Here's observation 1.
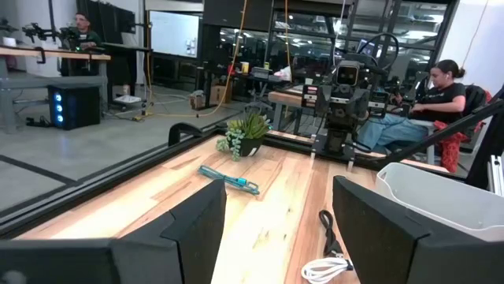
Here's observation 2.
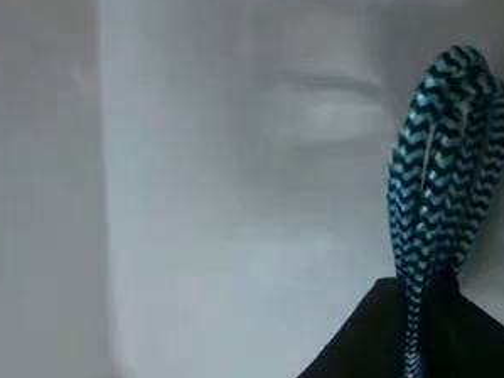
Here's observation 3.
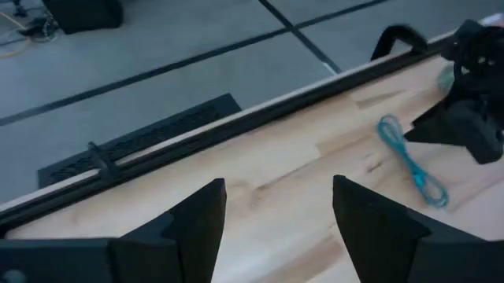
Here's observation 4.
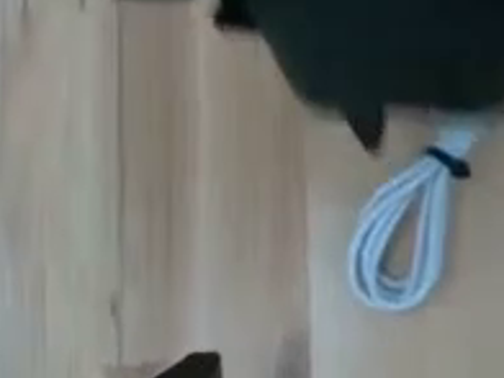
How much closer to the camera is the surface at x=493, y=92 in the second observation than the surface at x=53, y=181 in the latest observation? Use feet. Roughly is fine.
1 ft.
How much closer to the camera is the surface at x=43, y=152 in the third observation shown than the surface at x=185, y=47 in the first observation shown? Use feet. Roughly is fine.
10 ft.
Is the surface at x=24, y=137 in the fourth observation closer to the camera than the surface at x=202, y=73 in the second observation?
No.
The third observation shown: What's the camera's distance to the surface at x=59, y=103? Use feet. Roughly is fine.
5 ft.
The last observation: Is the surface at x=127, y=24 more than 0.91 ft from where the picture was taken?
Yes.
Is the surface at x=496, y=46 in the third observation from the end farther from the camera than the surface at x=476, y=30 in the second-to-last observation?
No.
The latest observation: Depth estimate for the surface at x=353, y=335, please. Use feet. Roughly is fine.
1 ft.
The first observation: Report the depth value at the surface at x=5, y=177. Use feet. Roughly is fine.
6 ft.
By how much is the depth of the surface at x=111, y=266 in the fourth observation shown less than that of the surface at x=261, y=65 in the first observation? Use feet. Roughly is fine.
13 ft.
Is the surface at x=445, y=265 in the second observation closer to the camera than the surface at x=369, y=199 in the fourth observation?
Yes.
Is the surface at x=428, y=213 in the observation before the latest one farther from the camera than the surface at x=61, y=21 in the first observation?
No.
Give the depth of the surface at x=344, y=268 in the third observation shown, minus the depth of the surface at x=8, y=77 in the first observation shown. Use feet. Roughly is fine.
-7 ft.
